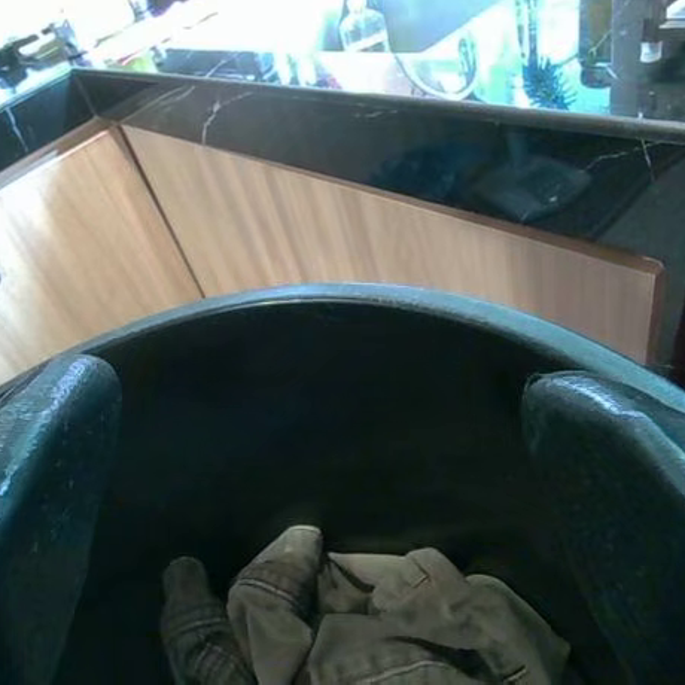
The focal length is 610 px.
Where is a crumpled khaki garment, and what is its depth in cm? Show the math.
Pixel: (386, 611)
Endpoints: (164, 605), (529, 605)
Size in pixels = 529 - 164 = 365 px
Real size ≈ 15.8 cm
Distance = focal length · real size / size in pixels = 610 · 15.8 / 365 = 26.4 cm
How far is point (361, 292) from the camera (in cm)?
20.4
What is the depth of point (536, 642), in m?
0.22
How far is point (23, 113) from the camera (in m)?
1.15
